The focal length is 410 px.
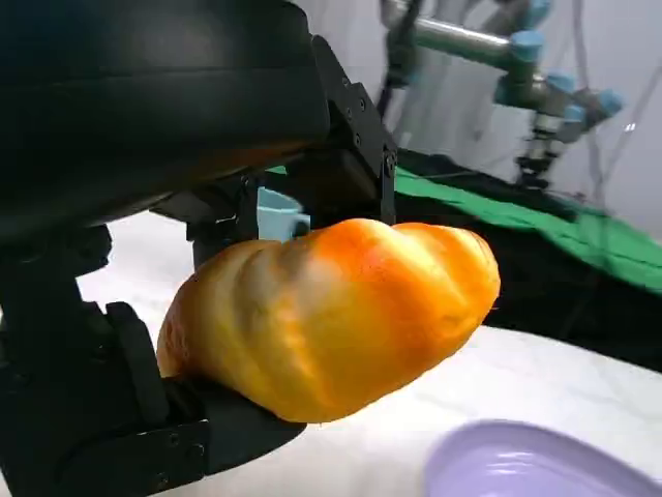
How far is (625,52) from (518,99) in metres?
0.960

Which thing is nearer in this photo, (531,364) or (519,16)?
(531,364)

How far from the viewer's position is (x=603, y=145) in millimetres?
1693

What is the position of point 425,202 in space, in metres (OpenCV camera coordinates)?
(0.182, -0.097, 0.833)

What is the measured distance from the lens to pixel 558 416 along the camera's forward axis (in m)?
0.357

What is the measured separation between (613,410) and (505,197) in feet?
2.282

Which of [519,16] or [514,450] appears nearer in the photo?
[514,450]

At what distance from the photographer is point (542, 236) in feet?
2.331

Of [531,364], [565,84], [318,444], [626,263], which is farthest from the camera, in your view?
[565,84]

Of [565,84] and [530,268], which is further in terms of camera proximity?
[565,84]

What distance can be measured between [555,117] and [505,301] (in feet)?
1.920

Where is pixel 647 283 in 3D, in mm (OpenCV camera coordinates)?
(528, 56, 684)

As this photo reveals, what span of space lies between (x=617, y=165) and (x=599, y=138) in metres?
0.138

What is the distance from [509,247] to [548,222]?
0.387 feet

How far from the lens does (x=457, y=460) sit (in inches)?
9.51

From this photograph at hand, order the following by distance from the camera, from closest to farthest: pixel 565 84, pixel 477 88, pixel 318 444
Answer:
pixel 318 444
pixel 565 84
pixel 477 88

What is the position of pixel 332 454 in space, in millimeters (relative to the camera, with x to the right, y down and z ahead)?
(-2, 123, 244)

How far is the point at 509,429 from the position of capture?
0.859ft

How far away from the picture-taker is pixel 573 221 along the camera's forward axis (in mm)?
972

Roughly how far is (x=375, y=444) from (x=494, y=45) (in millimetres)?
1070

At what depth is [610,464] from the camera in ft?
0.857

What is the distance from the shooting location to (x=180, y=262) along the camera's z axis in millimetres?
427

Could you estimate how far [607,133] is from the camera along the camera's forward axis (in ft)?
5.508
